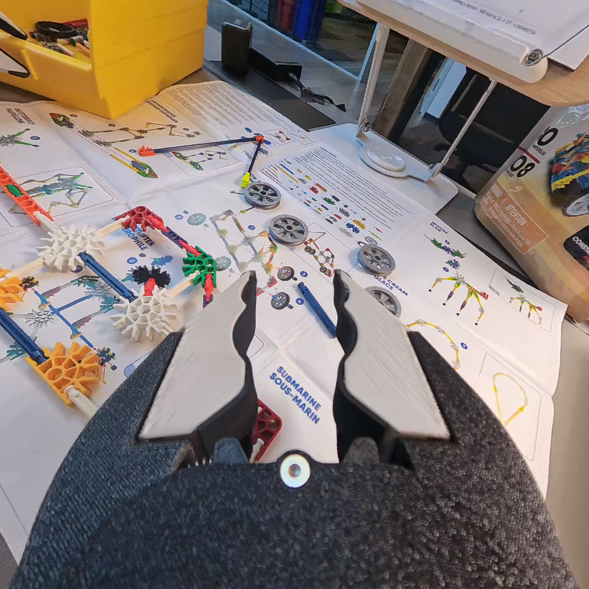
Could you figure out which of the spot at pixel x=66, y=289 and the spot at pixel x=424, y=271 is farther away?
Answer: The spot at pixel x=424, y=271.
How much deeper does the spot at pixel x=335, y=354 sit in the image than the spot at pixel x=434, y=365 (centimetres)? Roughly is fine. Spell it out.
Answer: Eleven centimetres.
Give me the range from the camera to the spot at pixel x=317, y=283. Measure in centimetres. Roughly is fine. Spell it out.
Answer: Twenty-three centimetres.
How far off is the spot at pixel x=338, y=348 from whoever took this picture (centimetres)? Roughly is fine. Spell it out.
Answer: Twenty centimetres.
From the camera, how far is the spot at pixel x=2, y=235 (centimetres)? Roughly is fine. Spell it out.
Answer: Nineteen centimetres.
